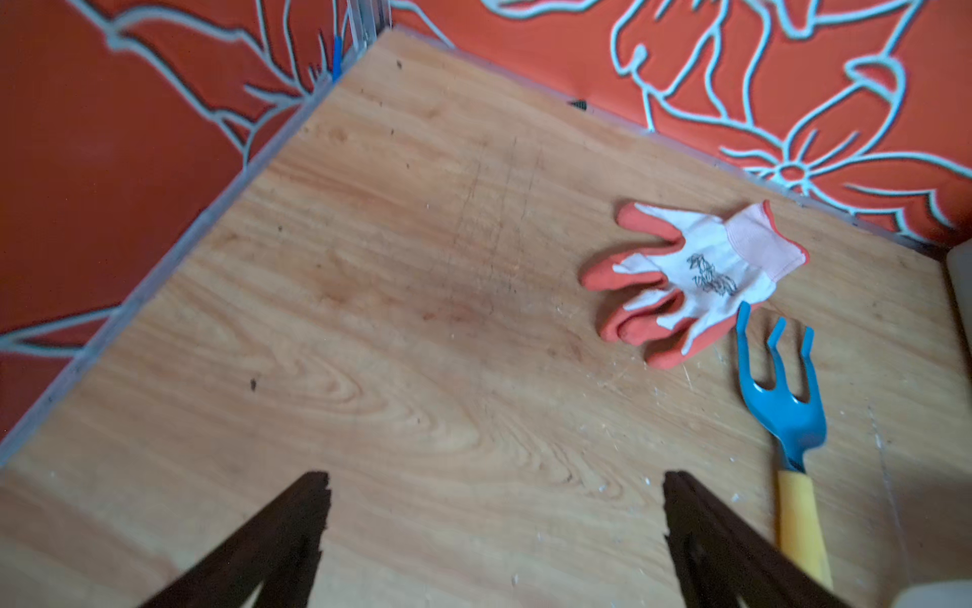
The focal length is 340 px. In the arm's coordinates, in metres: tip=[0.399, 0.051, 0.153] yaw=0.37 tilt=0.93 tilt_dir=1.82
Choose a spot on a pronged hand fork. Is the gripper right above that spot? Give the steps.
Pronged hand fork: pixel (791, 419)
Going straight down, the gripper lands at: (457, 477)
Error right in the picture ≈ 0.247 m
Error up in the picture ≈ 0.034 m
Picture right, in the arm's axes = (cos(yaw), sin(yaw)) = (cos(0.37), sin(0.37)) = (0.932, 0.362)
Picture up, in the arm's axes = (-sin(yaw), cos(yaw)) = (-0.362, 0.932)
Move = error right × picture right + error up × picture up = 0.247 × (0.932, 0.362) + 0.034 × (-0.362, 0.932) = (0.218, 0.121) m
Goal = tip + move = (0.399, 0.051) + (0.218, 0.121) = (0.617, 0.172) m
Distance to move = √(0.218² + 0.121²) = 0.249 m
Lined up (within 0.02 m)? 0.249 ≥ 0.02, so no
